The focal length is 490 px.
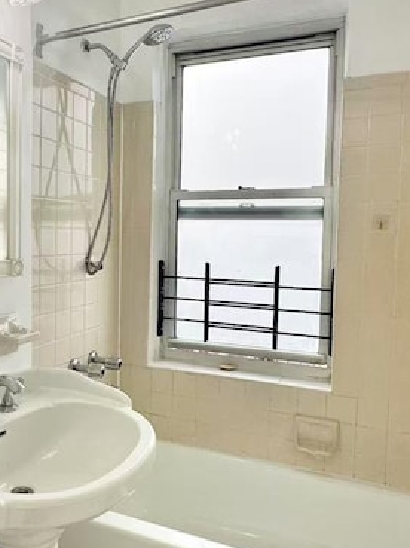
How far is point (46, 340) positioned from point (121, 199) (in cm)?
81

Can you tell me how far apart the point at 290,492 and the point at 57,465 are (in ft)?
3.65

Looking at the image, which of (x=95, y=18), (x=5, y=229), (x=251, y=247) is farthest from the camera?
(x=251, y=247)

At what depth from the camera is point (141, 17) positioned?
5.19 ft

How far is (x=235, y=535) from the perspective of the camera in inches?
82.4

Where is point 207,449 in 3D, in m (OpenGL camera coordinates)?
(-0.02, -0.75, -2.18)

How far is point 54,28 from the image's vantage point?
163cm

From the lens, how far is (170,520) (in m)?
2.12

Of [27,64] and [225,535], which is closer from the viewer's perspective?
[27,64]

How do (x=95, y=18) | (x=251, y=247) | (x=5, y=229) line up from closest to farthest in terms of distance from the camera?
1. (x=5, y=229)
2. (x=95, y=18)
3. (x=251, y=247)

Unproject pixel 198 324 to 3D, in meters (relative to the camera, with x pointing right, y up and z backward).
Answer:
(-0.06, -0.23, -2.32)

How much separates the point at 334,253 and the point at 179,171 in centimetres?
78

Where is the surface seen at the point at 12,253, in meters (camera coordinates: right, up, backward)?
(-0.56, 0.06, -1.33)

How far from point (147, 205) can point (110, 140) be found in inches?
14.1

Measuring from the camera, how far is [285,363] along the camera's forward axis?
217 cm

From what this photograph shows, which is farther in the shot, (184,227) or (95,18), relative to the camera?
(184,227)

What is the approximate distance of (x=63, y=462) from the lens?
1.30m

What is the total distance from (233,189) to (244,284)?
43 cm

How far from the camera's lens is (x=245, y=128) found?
224 cm

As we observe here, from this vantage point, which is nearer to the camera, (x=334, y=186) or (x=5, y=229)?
(x=5, y=229)

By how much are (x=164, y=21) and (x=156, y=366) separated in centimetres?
149

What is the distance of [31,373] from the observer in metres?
1.43

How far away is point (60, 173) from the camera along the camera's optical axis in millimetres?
1699
